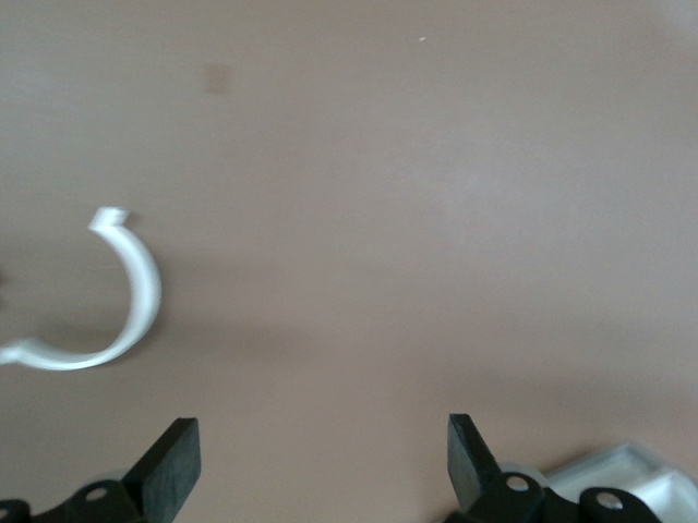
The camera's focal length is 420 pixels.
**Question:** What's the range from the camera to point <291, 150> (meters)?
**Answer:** 0.44 meters

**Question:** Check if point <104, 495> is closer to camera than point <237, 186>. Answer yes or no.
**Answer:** Yes

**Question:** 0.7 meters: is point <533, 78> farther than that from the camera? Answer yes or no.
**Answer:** No

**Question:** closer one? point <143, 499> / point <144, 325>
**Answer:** Point <143, 499>

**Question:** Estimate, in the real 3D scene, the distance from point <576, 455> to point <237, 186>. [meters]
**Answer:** 0.52 meters

